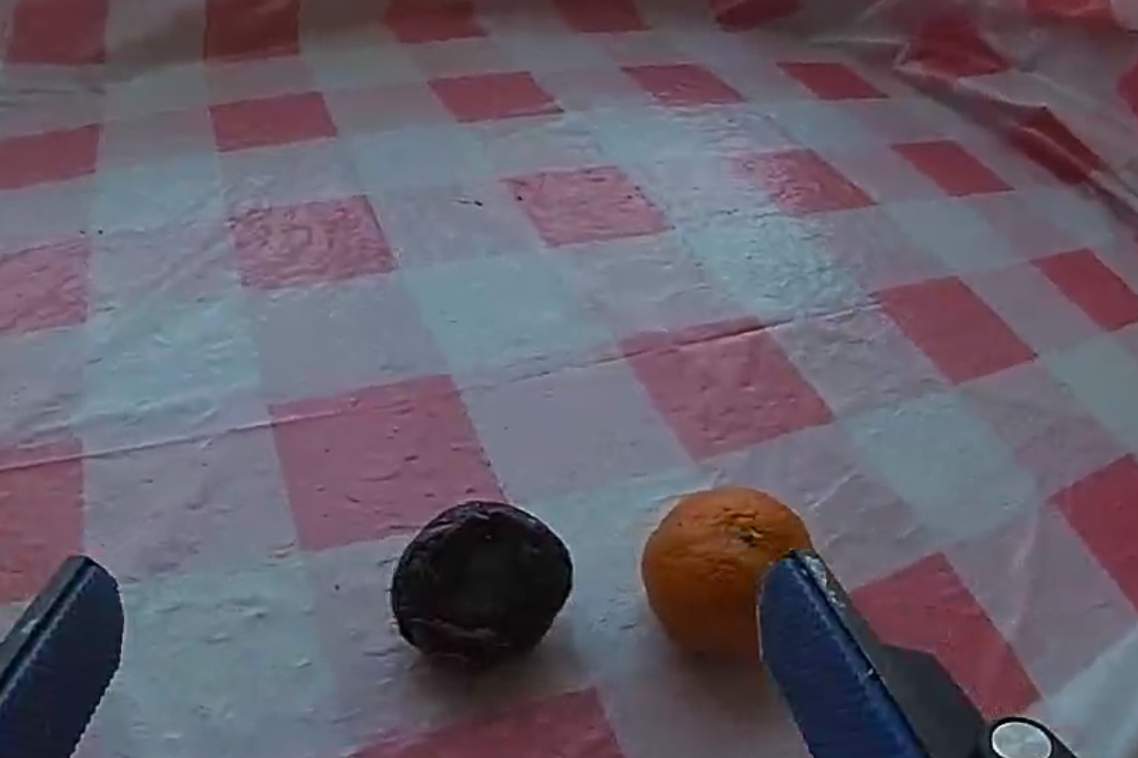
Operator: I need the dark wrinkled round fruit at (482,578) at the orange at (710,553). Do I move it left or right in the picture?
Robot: right
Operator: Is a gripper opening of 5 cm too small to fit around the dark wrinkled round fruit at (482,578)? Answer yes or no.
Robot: no
